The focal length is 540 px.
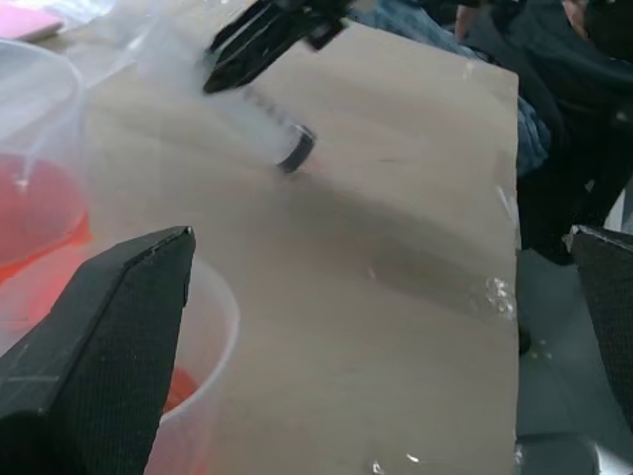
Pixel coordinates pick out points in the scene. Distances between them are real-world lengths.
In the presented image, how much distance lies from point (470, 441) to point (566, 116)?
82.7cm

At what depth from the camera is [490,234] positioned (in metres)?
0.38

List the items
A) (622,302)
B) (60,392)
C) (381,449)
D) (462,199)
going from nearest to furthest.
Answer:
(60,392) → (622,302) → (381,449) → (462,199)

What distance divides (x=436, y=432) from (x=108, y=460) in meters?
0.21

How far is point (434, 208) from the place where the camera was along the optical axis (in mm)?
385

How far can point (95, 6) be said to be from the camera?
1.701 feet

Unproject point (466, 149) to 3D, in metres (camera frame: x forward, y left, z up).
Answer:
(0.457, -0.129, 0.076)

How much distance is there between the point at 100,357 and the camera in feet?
0.21

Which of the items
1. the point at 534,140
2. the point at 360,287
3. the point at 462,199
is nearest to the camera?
the point at 360,287

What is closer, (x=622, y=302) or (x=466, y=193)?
(x=622, y=302)

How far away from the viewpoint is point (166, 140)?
1.233 ft

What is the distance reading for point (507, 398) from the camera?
272 mm

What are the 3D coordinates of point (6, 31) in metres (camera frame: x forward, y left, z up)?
(0.429, 0.247, 0.164)

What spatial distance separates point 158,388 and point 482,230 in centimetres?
33.0

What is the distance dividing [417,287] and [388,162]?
5.06 inches

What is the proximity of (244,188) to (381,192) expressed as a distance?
0.325ft

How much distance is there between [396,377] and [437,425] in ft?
0.10

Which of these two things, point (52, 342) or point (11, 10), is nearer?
point (52, 342)

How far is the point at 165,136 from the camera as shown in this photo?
379 millimetres

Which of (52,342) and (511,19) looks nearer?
(52,342)

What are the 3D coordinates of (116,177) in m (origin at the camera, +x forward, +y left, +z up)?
(0.341, 0.125, 0.038)

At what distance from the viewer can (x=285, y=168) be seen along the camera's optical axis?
1.250ft

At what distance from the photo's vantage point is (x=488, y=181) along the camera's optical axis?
42.5 cm
